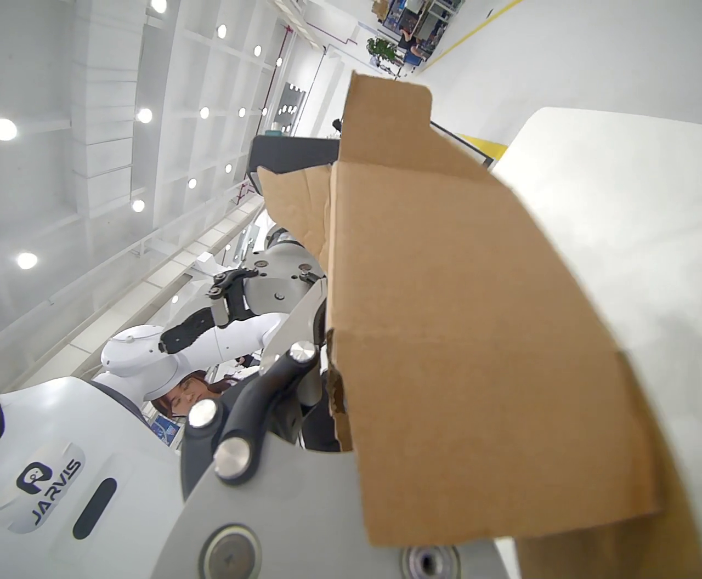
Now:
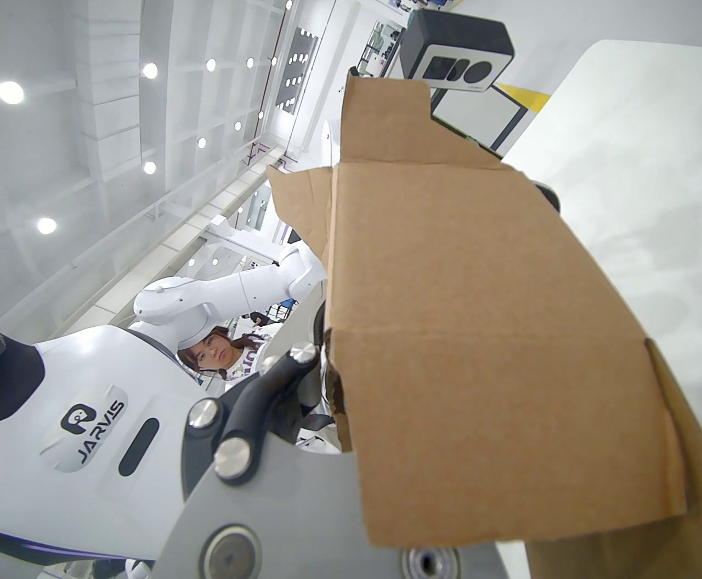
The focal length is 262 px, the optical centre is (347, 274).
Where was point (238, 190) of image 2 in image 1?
[226, 228]
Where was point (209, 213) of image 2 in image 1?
[195, 250]
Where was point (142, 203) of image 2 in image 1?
[127, 240]
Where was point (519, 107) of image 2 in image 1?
[485, 157]
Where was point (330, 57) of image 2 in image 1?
[317, 110]
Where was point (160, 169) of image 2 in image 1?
[149, 207]
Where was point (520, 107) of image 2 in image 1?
[486, 157]
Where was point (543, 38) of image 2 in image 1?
[507, 95]
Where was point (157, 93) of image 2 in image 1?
[151, 137]
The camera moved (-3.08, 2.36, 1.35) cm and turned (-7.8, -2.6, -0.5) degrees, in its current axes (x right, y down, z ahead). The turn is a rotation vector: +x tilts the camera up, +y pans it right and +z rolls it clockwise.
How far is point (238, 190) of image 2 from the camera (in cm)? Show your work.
Match in image 1: (226, 228)
Lens distortion: small
Corrected for the turn = (226, 228) rotated by (7.8, 2.6, 0.5) degrees = (237, 190)
Parallax in x = 237 - 238 = -1 px, too small to triangulate
Depth by eye: about 634.7 cm
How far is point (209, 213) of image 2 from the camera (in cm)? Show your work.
Match in image 1: (195, 250)
Lens distortion: small
Corrected for the turn = (195, 250) rotated by (7.8, 2.6, 0.5) degrees = (208, 213)
Parallax in x = 208 - 209 = -1 px, too small to triangulate
Depth by eye: about 587.6 cm
